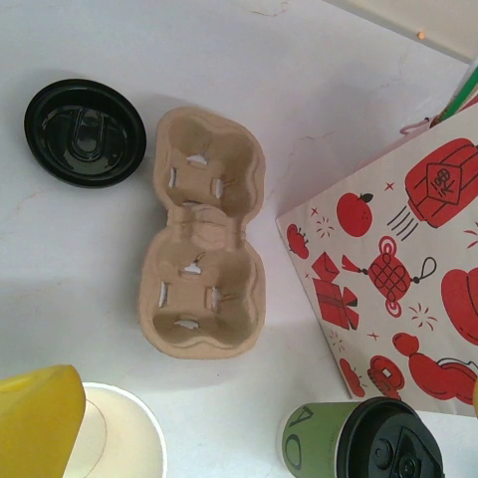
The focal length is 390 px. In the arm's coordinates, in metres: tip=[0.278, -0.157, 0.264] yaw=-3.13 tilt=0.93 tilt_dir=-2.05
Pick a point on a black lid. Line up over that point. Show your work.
Black lid: pixel (86, 134)
Going straight down, the gripper lands at: (101, 380)
Error right in the picture ≈ -0.040 m
Error up in the picture ≈ 0.194 m
Picture right, in the arm's axes = (cos(yaw), sin(yaw)) = (cos(-3.13), sin(-3.13)) = (-1.000, -0.012)
Picture up, in the arm's axes = (-sin(yaw), cos(yaw)) = (0.012, -1.000)
Move = error right * picture right + error up * picture up = -0.040 * (-1.000, -0.012) + 0.194 * (0.012, -1.000) = (0.042, -0.194) m
Target = tip + move = (0.278, -0.157) + (0.042, -0.194) = (0.320, -0.351) m
Length of the move = sqrt(0.042^2 + (-0.194)^2) = 0.198 m
Lined up before moving (within 0.02 m)? 0.198 >= 0.02, so no
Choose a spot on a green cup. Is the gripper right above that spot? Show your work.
Green cup: pixel (375, 437)
Going straight down, the gripper lands at: (101, 380)
Error right in the picture ≈ 0.160 m
Error up in the picture ≈ -0.037 m
Picture right, in the arm's axes = (cos(yaw), sin(yaw)) = (cos(-3.13), sin(-3.13)) = (-1.000, -0.012)
Picture up, in the arm's axes = (-sin(yaw), cos(yaw)) = (0.012, -1.000)
Move = error right * picture right + error up * picture up = 0.160 * (-1.000, -0.012) + (-0.037) * (0.012, -1.000) = (-0.160, 0.035) m
Target = tip + move = (0.278, -0.157) + (-0.160, 0.035) = (0.118, -0.122) m
Length of the move = sqrt((-0.160)^2 + 0.035^2) = 0.164 m
Lined up (within 0.02 m)? 0.164 >= 0.02, so no
